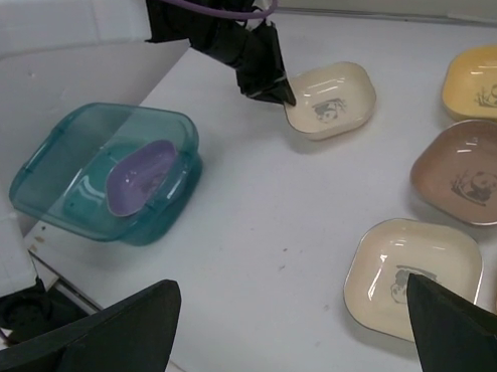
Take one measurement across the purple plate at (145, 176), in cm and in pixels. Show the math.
Actual size: about 15.3 cm
Edges: (109, 208), (168, 142)
Size in the image = sqrt((168 - 109)^2 + (208 - 142)^2) = 89 px
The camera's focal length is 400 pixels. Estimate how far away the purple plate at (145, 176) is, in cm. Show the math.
Depth = focal length * actual size / size in the image = 400 * 15.3 / 89 = 68.8 cm
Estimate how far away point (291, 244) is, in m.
0.558
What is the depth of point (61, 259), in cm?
70.0
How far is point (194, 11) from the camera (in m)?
0.439
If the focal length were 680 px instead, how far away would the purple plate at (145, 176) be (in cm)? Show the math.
Depth = focal length * actual size / size in the image = 680 * 15.3 / 89 = 116.9 cm
